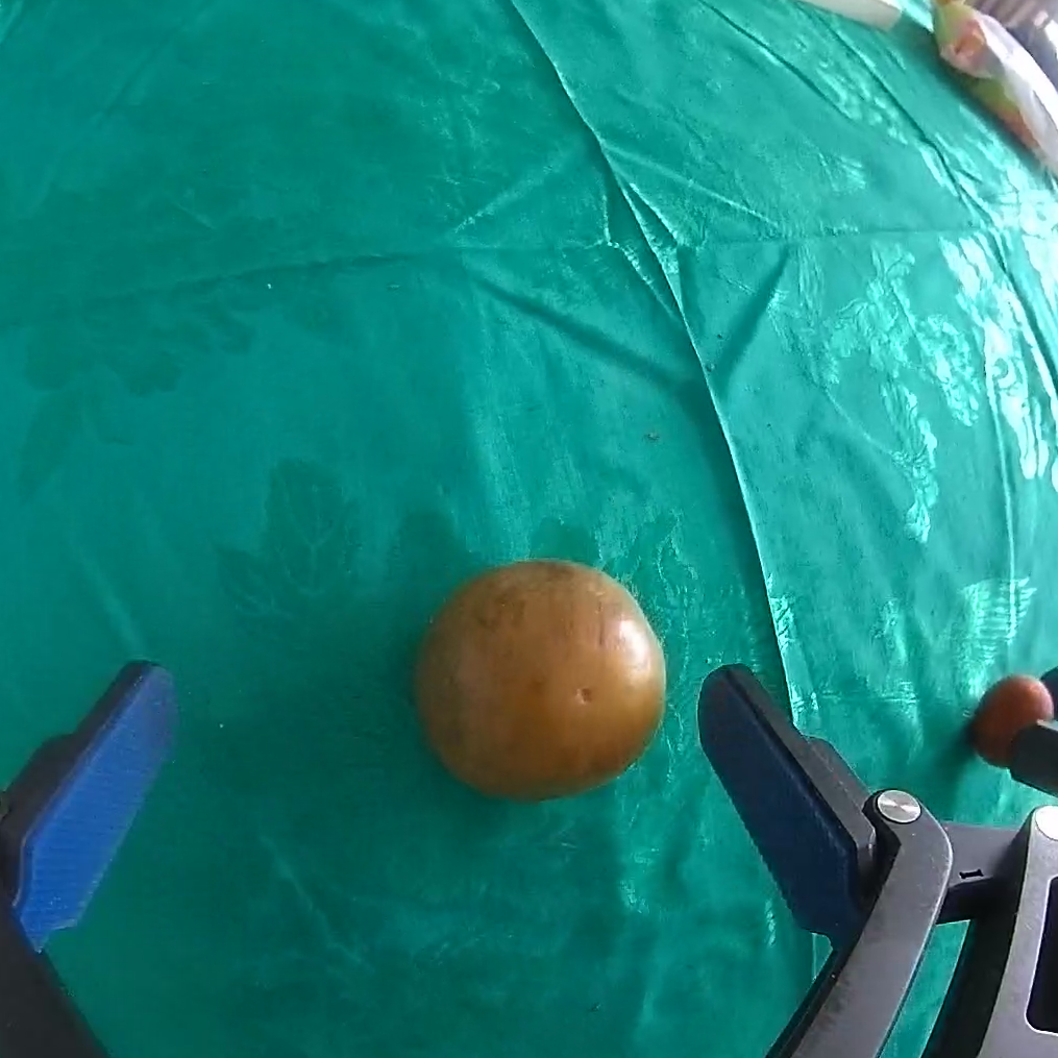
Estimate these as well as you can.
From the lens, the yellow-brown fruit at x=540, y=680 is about 10.0 centimetres away.
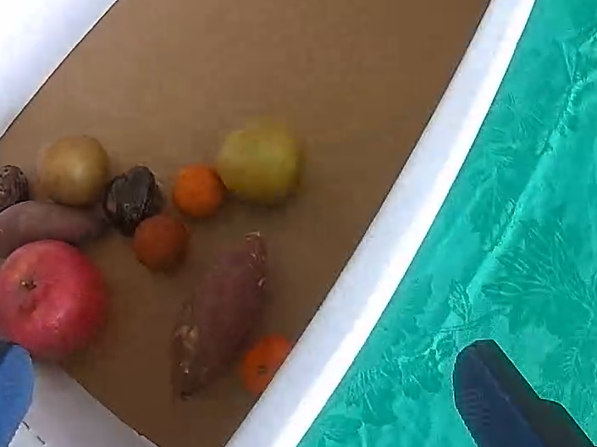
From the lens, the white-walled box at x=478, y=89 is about 19.9 centimetres away.
